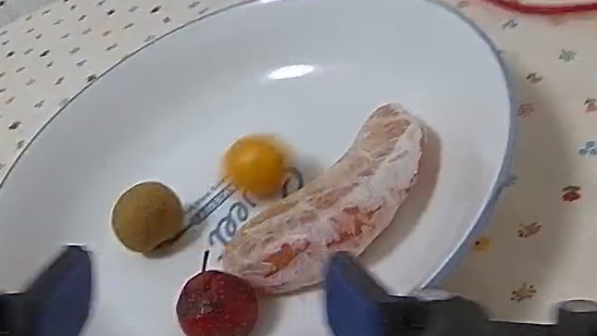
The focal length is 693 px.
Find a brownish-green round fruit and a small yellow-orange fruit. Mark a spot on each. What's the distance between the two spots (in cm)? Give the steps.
Brownish-green round fruit: pixel (145, 217), depth ≈ 25.6 cm
Small yellow-orange fruit: pixel (255, 163), depth ≈ 25.4 cm
Difference across the image ≈ 4.6 cm
Depth difference = 25.6 − 25.4 = 0.2 cm
Total distance = √(difference across the image² + depth difference²) = √(4.6² + 0.2²) = 4.6 cm
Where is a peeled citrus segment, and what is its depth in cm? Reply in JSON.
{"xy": [334, 214], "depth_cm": 21.0}
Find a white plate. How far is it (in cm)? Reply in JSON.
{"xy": [91, 155], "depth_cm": 31.0}
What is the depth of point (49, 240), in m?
0.274
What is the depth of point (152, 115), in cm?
32.1
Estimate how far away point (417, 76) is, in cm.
25.9
